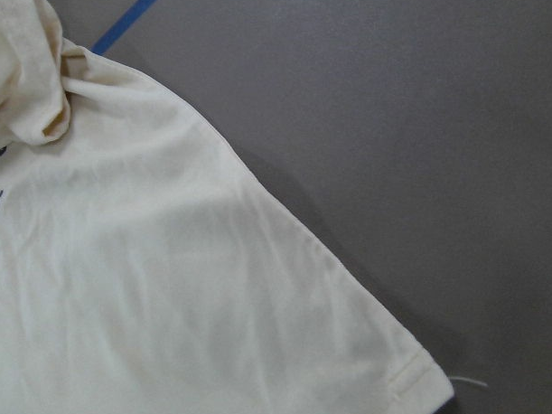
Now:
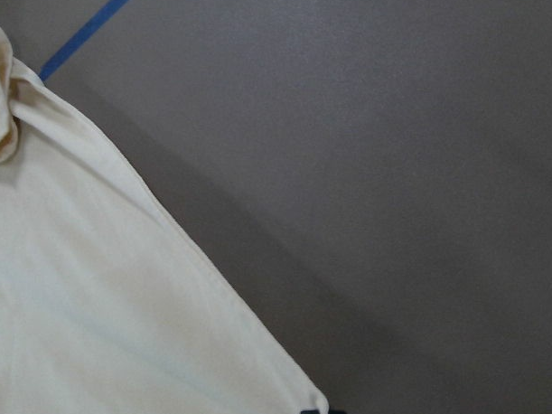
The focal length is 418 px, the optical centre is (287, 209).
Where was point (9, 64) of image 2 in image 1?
[60, 42]
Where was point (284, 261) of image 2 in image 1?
[351, 237]
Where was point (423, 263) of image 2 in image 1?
[504, 237]
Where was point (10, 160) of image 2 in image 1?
[61, 138]
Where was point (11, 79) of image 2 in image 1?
[62, 56]
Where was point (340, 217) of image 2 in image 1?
[412, 190]
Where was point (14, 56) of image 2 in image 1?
[63, 35]
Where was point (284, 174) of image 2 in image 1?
[350, 146]
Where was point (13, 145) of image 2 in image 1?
[65, 123]
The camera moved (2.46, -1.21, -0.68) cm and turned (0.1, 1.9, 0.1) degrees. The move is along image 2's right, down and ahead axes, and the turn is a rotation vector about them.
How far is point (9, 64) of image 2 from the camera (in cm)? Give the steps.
Match in image 1: (60, 42)
Lens distortion: small
Without the rotation = (60, 42) rotated by (-0.1, -1.9, -0.1) degrees = (42, 40)
Parallax in x = 42 - 9 = 33 px
Pixels from centre = 42 - 287 = -245 px
Depth = (focal length * move right - pixels from centre * move ahead) / parallax = (418 * 2.46 - (-245) * (-0.68)) / 33 = (1028.28 - 166.6) / 33 = 861.68 / 33 = 26.1 cm
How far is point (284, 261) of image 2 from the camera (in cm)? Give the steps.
Match in image 1: (351, 237)
Lens distortion: small
Without the rotation = (351, 237) rotated by (-0.1, -1.9, -0.1) degrees = (337, 238)
Parallax in x = 337 - 284 = 53 px
Pixels from centre = 337 - 287 = 50 px
Depth = (focal length * move right - pixels from centre * move ahead) / parallax = (418 * 2.46 - 50 * (-0.68)) / 53 = (1028.28 - (-34)) / 53 = 1062.28 / 53 = 20.0 cm
